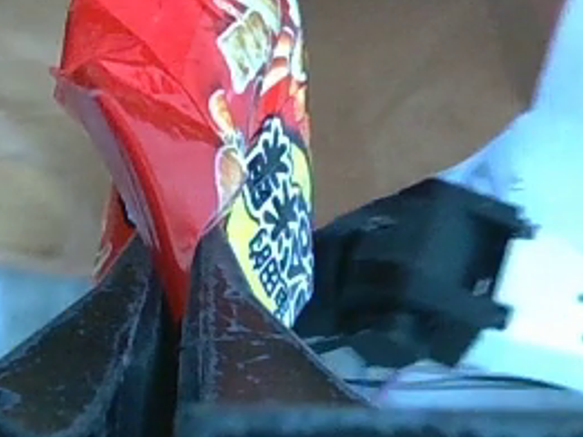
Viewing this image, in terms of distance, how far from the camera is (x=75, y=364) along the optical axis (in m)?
0.086

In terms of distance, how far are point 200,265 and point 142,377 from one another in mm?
33

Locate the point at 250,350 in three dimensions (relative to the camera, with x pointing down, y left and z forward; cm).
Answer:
(1.3, 0.4, 9.1)

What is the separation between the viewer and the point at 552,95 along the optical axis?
2.245 feet

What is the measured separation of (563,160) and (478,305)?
1.112 feet

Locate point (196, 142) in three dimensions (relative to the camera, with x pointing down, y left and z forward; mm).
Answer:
(-12, 15, 132)

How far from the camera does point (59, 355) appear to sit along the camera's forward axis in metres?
0.088

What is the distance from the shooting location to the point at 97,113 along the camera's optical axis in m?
0.128

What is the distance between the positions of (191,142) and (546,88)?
59.6 cm

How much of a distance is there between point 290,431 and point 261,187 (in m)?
0.123

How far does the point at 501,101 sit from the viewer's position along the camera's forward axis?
1.210 ft

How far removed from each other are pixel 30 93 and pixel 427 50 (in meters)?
0.183

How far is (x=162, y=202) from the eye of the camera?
0.424 ft

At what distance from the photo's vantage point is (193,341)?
0.093 metres

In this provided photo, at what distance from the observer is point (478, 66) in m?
0.376

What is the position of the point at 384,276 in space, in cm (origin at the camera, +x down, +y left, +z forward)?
(2.7, -4.3, 42.8)

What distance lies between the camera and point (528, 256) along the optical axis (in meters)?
0.415
